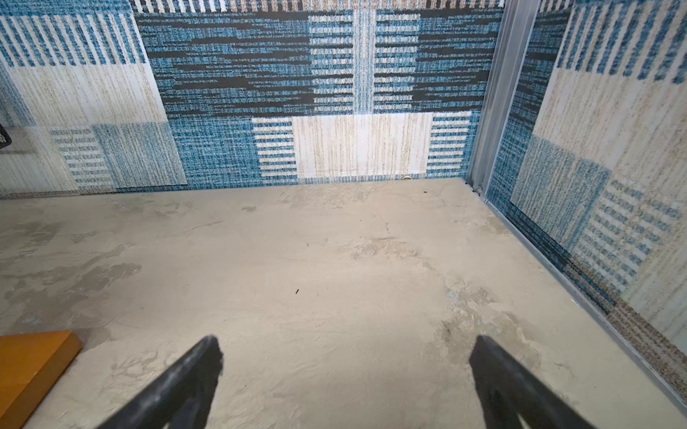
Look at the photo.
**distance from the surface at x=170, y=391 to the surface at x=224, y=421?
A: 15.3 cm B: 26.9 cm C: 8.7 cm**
A

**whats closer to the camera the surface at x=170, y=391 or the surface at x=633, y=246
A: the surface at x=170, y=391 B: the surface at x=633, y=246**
A

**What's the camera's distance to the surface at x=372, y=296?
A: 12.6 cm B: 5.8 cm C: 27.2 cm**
C

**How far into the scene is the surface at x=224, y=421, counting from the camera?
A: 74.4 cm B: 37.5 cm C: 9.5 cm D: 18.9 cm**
D

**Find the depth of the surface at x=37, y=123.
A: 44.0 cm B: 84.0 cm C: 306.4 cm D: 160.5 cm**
A

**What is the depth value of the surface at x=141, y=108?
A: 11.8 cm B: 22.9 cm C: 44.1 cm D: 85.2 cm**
C

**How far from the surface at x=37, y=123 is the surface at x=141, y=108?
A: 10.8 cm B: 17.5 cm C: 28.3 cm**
B

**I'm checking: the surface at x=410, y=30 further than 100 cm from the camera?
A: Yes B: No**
B

